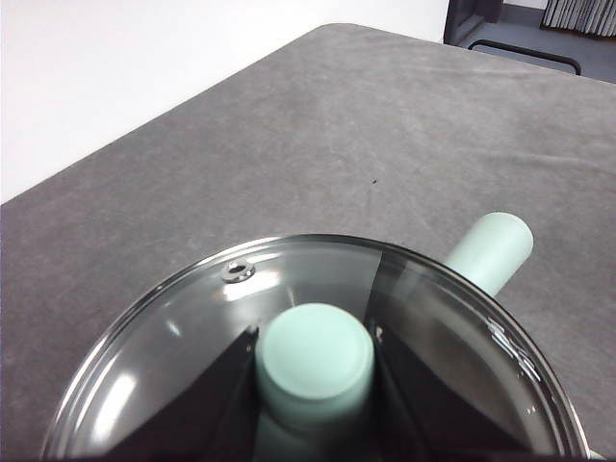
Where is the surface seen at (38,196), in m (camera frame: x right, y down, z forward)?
(-0.274, -0.035, 0.437)

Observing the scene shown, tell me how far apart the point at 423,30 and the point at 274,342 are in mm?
1210

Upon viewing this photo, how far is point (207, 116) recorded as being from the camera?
54.2 cm

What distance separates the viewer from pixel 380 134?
513mm

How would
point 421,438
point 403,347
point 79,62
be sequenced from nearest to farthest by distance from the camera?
1. point 421,438
2. point 403,347
3. point 79,62

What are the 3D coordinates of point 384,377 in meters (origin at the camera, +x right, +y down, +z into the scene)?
(0.015, 0.032, 0.095)

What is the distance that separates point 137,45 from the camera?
48.4 centimetres

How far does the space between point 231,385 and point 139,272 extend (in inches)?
12.01

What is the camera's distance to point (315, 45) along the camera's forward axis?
69.3cm

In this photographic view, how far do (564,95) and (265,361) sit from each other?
2.007ft

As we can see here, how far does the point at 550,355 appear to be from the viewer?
30.9cm

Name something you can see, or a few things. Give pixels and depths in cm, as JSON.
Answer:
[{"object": "lid", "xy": [193, 319], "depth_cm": 17.2}]

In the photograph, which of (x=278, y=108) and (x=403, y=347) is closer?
(x=403, y=347)

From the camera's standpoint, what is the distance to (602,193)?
432mm

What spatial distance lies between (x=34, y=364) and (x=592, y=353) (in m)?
0.391

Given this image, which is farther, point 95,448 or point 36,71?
point 36,71

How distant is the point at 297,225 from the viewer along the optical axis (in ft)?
1.327

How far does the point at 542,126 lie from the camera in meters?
0.520
